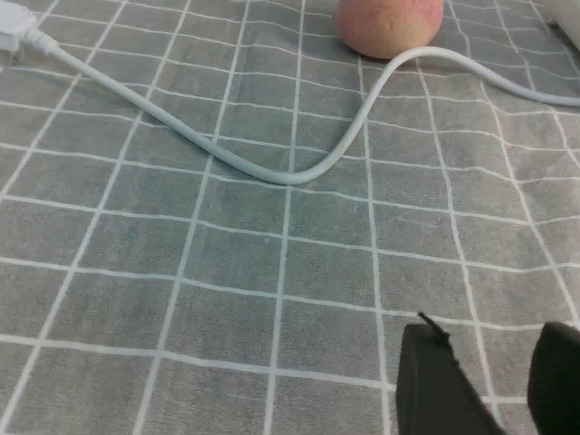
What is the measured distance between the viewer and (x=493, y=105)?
37.4 centimetres

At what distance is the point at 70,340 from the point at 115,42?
0.231 m

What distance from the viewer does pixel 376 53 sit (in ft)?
1.261

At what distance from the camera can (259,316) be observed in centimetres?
23.2

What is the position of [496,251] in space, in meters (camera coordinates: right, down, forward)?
(0.102, 0.017, 0.271)

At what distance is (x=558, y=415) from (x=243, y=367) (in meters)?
0.128

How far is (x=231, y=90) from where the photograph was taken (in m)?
0.353

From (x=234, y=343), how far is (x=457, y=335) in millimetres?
96

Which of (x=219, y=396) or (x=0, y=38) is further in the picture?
(x=0, y=38)

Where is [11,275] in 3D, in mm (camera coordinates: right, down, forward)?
(-108, 23, 211)

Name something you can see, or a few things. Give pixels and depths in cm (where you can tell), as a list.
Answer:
- white cord (273,176)
- plug (2,24): 30.8 cm

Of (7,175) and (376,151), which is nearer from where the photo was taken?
(7,175)

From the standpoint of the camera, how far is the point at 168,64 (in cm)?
36.0

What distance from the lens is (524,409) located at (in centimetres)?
21.7

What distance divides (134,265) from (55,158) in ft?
0.249

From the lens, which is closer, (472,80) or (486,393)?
(486,393)

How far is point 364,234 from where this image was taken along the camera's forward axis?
27.1cm

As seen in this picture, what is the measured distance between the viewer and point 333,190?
0.289 meters
